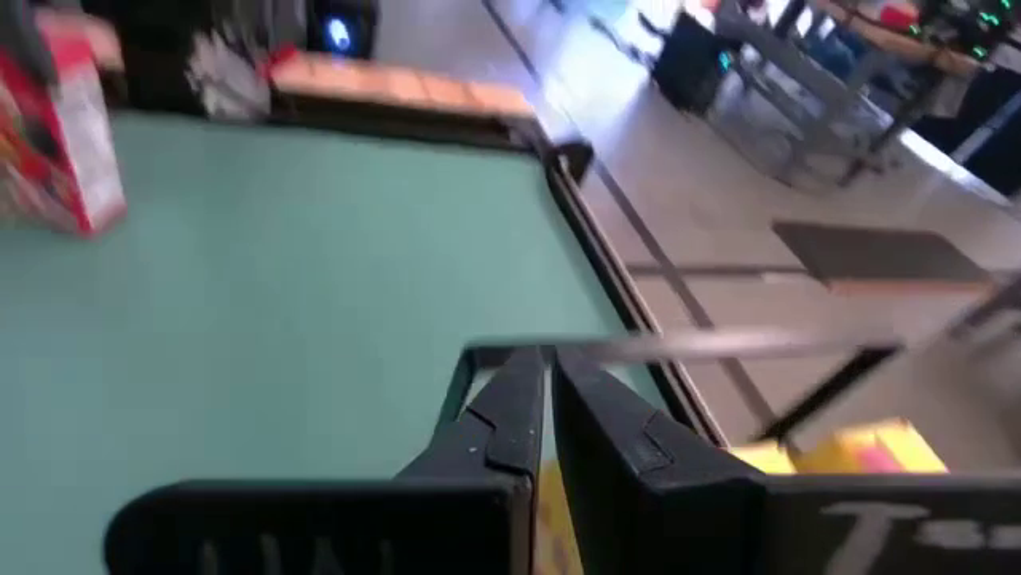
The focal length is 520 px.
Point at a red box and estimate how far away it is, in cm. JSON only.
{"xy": [61, 190], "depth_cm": 32.8}
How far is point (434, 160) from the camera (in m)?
0.543
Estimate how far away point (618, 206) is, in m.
2.185
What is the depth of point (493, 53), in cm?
295.8
